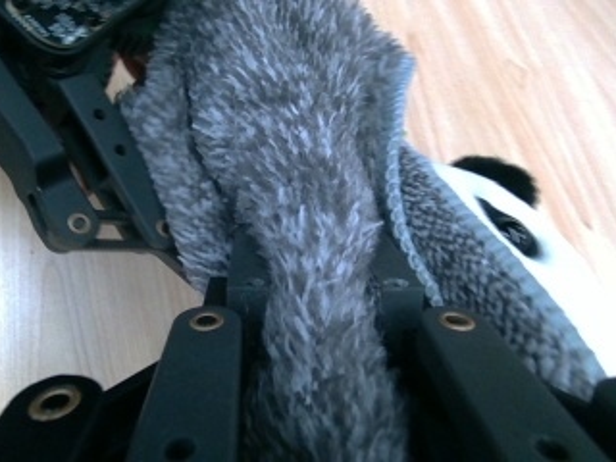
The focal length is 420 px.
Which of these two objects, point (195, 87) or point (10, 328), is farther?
point (10, 328)

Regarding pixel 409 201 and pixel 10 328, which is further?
pixel 10 328

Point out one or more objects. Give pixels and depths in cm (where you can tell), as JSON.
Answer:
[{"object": "panda toy", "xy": [507, 216]}, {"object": "grey fuzzy cloth", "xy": [299, 145], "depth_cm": 9.0}]

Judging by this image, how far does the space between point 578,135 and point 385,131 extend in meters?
0.218

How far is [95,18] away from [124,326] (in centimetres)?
13.8

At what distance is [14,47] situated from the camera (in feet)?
0.310

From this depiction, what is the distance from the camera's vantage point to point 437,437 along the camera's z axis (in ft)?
0.219

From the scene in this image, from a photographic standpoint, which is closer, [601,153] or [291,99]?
[291,99]

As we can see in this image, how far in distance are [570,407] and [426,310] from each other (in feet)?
0.081

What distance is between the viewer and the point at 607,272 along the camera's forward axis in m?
0.237

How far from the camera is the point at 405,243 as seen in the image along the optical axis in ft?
0.313

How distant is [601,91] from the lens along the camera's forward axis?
274 millimetres

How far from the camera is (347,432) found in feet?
0.228

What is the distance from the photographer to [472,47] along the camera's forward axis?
270mm

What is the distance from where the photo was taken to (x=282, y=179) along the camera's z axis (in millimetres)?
87

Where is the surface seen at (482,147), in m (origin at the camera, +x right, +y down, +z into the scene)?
(0.099, -0.048, 0.249)

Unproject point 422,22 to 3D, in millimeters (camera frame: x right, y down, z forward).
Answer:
(72, -132, 270)

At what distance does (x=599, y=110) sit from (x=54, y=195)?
30.1cm
